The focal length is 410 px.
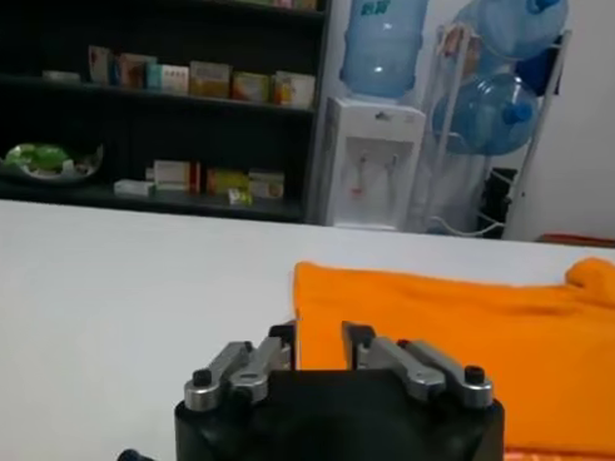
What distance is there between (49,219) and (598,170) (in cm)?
217.2

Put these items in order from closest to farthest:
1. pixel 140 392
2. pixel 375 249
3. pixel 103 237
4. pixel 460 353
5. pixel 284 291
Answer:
pixel 140 392, pixel 460 353, pixel 284 291, pixel 103 237, pixel 375 249

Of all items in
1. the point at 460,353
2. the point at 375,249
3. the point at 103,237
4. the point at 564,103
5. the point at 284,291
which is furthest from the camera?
the point at 564,103

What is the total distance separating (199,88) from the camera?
1.527 meters

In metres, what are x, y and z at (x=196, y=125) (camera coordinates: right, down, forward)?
(-0.448, -0.420, 1.662)

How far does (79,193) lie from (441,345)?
1.494 m

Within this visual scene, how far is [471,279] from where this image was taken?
47.5 cm

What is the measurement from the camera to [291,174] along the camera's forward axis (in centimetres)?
174.9

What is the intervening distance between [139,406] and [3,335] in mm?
135

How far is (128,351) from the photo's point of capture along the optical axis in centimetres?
30.5

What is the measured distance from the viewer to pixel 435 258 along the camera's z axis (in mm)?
519

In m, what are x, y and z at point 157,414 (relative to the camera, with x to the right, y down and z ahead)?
(-0.095, 0.115, 0.256)

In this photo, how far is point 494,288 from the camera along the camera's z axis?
0.446 metres

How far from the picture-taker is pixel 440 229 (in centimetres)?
177.1

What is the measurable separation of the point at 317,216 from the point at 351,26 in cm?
66.4

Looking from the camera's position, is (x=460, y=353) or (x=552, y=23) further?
(x=552, y=23)

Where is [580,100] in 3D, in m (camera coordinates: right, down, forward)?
(1.162, -0.550, 1.766)

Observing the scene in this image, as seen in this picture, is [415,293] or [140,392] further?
[415,293]

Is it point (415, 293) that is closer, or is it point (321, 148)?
point (415, 293)

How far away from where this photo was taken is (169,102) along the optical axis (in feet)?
5.323

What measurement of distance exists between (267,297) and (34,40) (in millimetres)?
1680

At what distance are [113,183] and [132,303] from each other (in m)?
1.420

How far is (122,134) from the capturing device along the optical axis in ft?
5.414
